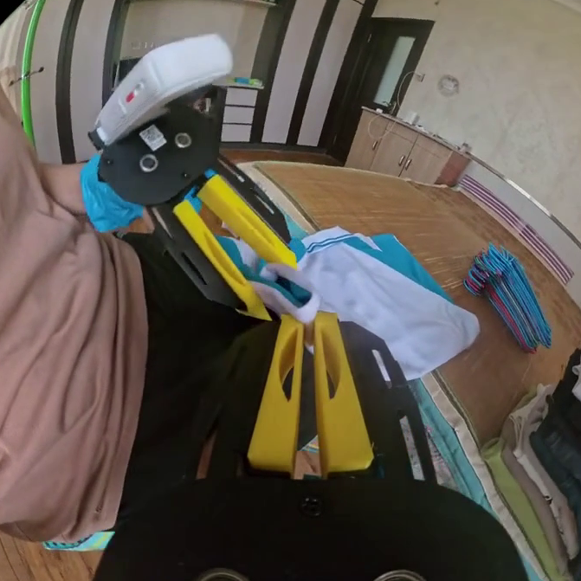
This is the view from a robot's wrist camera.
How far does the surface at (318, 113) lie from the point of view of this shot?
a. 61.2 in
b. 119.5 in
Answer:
b. 119.5 in
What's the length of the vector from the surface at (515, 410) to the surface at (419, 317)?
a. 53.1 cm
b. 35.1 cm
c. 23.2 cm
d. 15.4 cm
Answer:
b. 35.1 cm
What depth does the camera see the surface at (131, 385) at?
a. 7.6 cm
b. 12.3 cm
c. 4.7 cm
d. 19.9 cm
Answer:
d. 19.9 cm
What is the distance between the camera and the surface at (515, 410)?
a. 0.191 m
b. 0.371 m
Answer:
b. 0.371 m
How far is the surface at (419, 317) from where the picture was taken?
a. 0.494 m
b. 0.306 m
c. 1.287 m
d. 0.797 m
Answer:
a. 0.494 m
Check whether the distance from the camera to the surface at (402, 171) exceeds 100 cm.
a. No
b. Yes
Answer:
b. Yes
